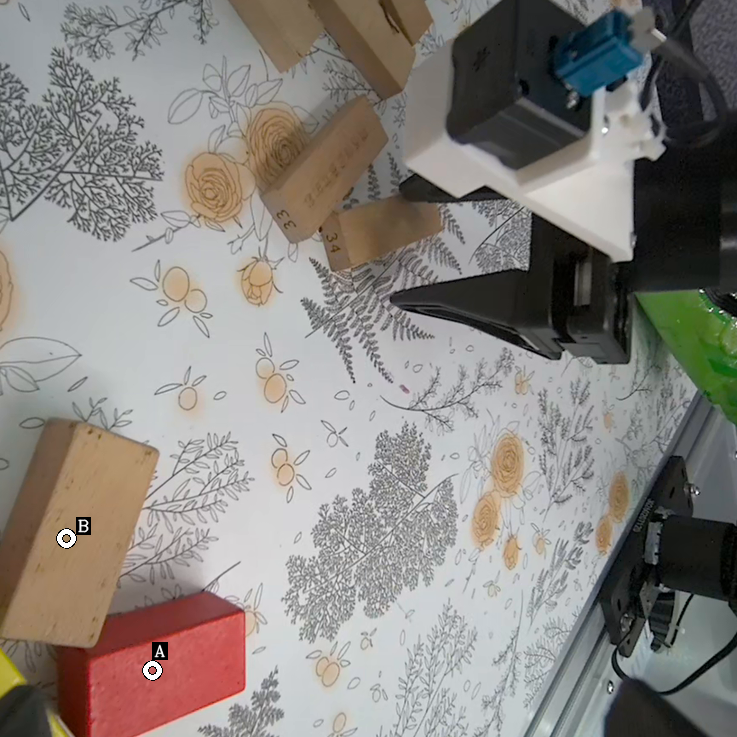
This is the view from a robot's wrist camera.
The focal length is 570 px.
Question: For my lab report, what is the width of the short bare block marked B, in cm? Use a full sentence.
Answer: The width across the short bare block marked B works out to 3.7 cm.

